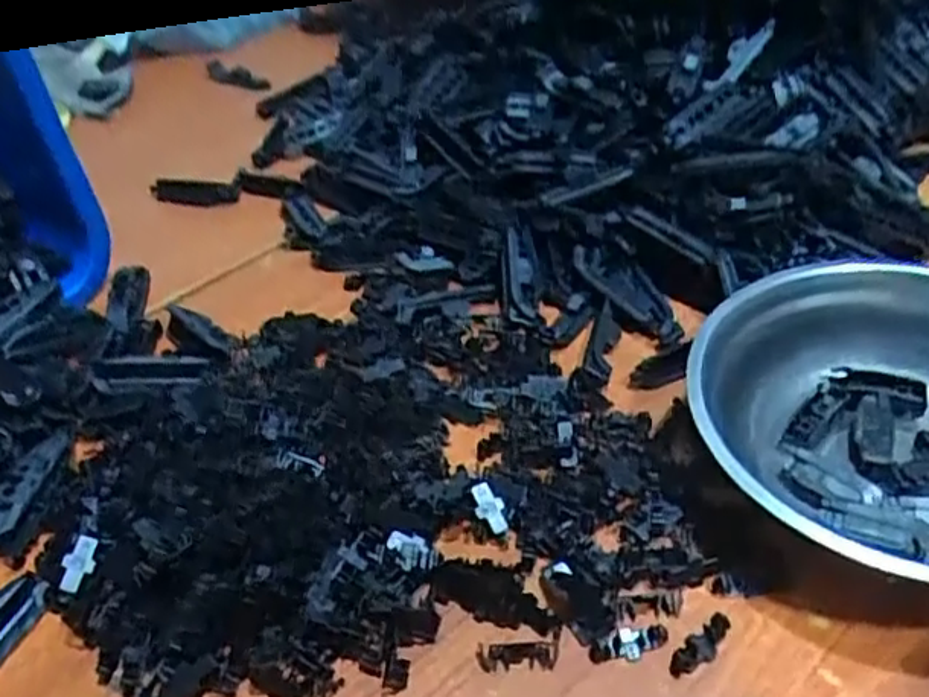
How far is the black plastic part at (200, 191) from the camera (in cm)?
68.1
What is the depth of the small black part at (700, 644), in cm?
37.5
